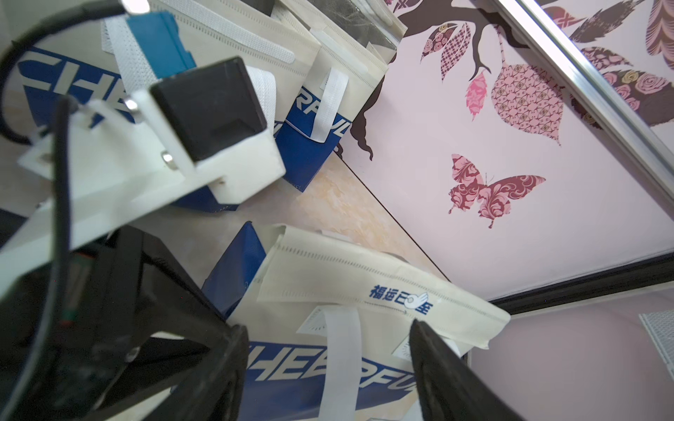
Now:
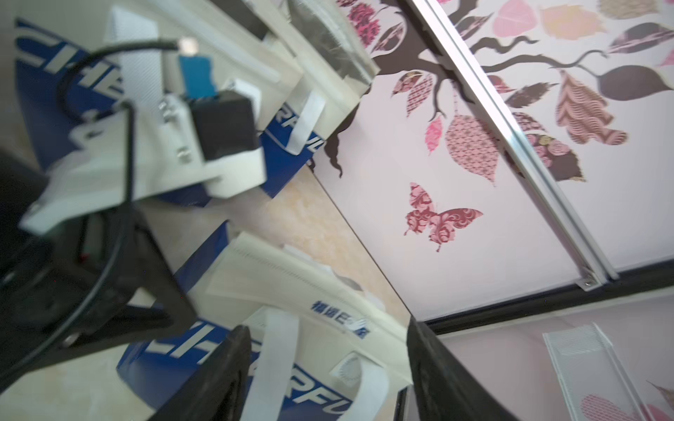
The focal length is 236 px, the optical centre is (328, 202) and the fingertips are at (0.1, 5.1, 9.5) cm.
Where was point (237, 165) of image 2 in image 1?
[243, 157]
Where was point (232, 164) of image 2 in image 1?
[235, 158]
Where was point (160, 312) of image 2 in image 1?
[199, 345]
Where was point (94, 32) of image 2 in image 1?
[93, 43]
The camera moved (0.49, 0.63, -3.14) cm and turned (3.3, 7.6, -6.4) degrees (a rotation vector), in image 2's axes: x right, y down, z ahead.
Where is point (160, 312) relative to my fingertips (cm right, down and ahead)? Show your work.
Match in image 1: (199, 345)
Lens distortion: small
Without the rotation = (199, 345) rotated by (-3.3, -7.6, 6.4) degrees = (130, 360)
Parallax in y = 360 - 312 = 48 px
Pixels from centre = 360 - 202 = 158 px
Depth = (focal length * move down - pixels from centre * move ahead) / parallax = (236 * 0.63 - 158 * (-3.14)) / 48 = (148.68 - (-496.12)) / 48 = 644.8 / 48 = 13.4 cm
Right of the camera ≈ -9.6 cm
Down from the camera ≈ 5.8 cm
From the fingertips = (right, down, depth) - fingertips = (-9.6, 5.8, 13.4) - (0.1, 5.1, 9.5) = (-9.7, 0.7, 3.9) cm
If I closed now, would that point be between the fingertips? no
